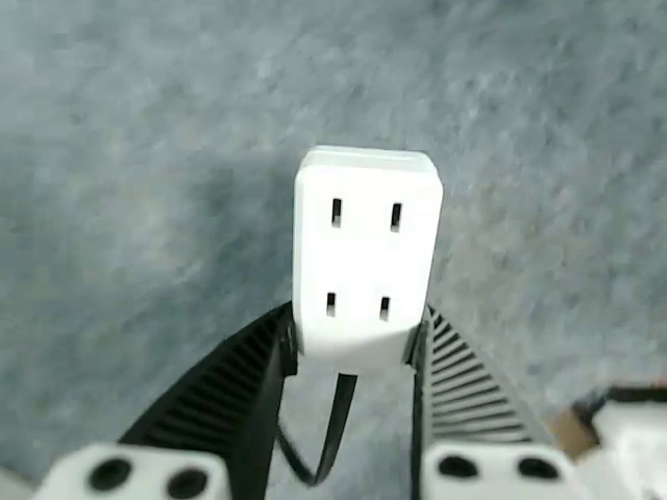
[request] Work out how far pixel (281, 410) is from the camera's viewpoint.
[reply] Somewhere near 195 mm.
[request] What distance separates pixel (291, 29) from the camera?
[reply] Somewhere near 133 mm.
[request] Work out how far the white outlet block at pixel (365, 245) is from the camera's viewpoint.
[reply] About 109 mm from the camera.
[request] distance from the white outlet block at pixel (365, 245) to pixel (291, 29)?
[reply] That's roughly 68 mm.
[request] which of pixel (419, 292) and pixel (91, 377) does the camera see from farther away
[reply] Pixel (91, 377) is further.
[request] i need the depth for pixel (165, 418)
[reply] It's roughly 87 mm from the lens.
